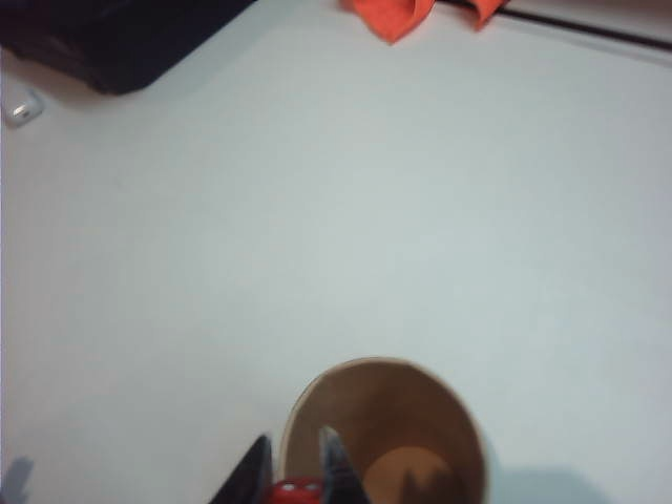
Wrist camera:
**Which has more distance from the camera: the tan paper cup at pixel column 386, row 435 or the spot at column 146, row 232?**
spot at column 146, row 232

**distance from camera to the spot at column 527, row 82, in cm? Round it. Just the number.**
41

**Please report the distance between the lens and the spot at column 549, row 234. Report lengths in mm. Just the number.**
315

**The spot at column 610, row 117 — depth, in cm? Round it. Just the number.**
36

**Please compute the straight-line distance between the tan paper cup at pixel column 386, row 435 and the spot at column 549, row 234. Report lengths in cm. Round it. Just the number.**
17

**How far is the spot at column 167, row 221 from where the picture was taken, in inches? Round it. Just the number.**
16

